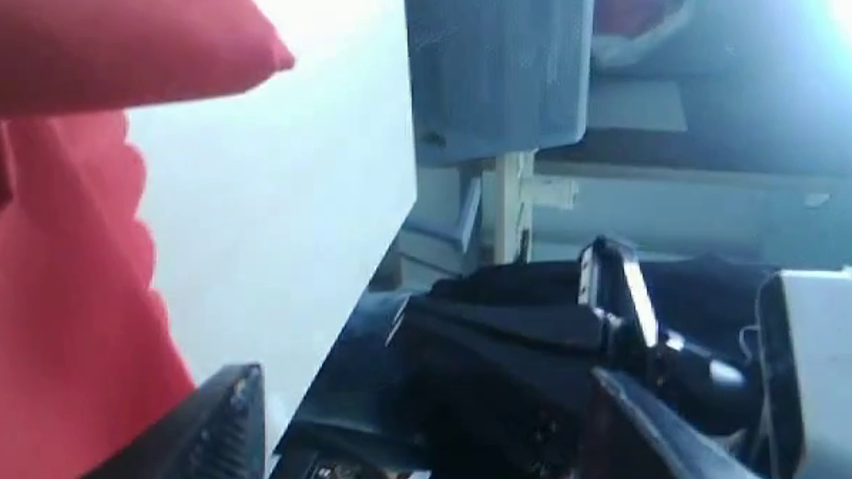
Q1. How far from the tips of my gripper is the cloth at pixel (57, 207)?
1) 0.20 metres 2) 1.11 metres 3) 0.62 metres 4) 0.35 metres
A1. 1

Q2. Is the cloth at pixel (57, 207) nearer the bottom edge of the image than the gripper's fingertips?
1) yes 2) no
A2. 2

